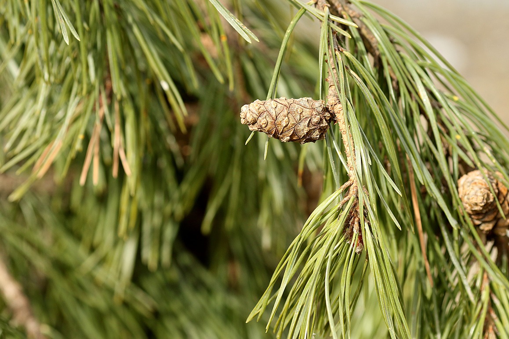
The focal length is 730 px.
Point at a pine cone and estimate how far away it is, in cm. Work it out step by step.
Position in the image: (289, 118)
Opposite edges: (240, 115), (329, 122)
Size in the image = sqrt((329 - 240)^2 + (122 - 115)^2) = 89 px
Actual size ≈ 4.8 cm
Depth = focal length * actual size / size in the image = 730 * 4.8 / 89 = 39.4 cm
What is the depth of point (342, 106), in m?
0.39
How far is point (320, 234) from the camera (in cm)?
40.1
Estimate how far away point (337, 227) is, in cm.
38.5
